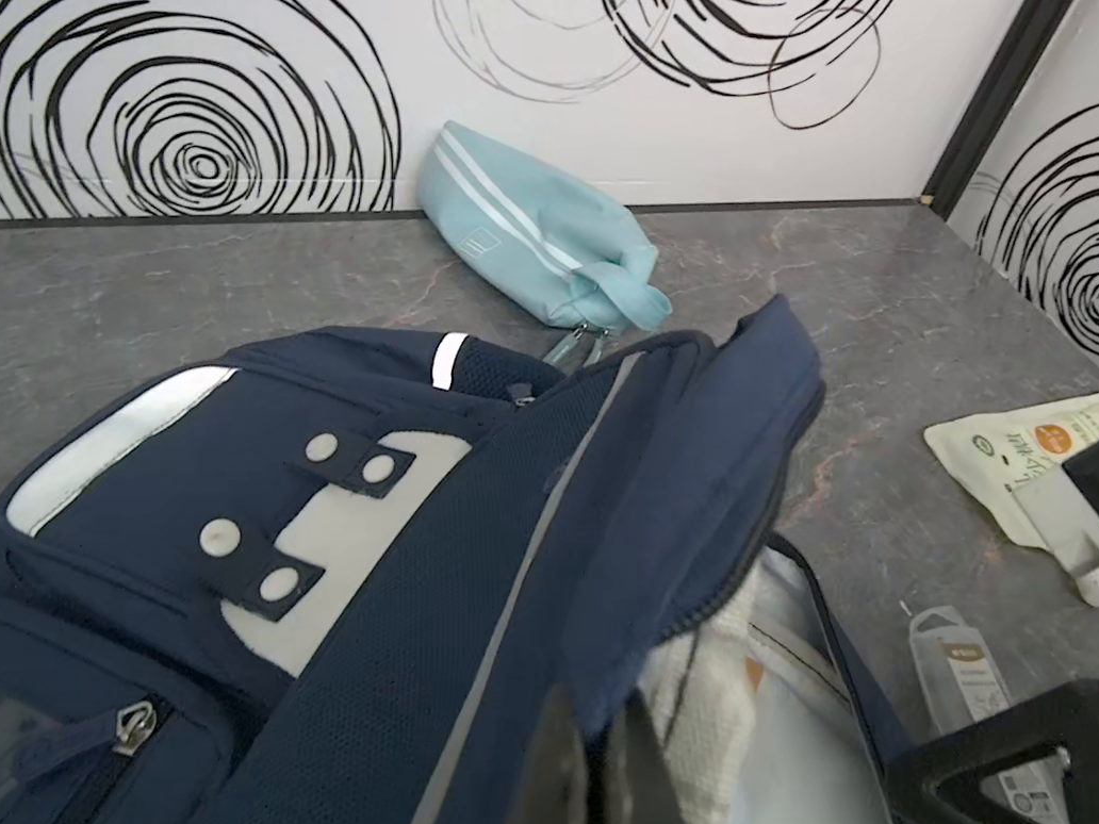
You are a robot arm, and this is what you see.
- Is the light blue pouch too wide for a parallel gripper with a 5 centimeters stroke? (Y/N)
- Y
- Hey, the place where the light blue pouch at (535,229) is: how would the bag strap at (641,305) have to move to get there, in the camera's left/right, up/down and forward/back? (in cm)
- Left by 7.7 centimeters, up by 5.4 centimeters, forward by 5.2 centimeters
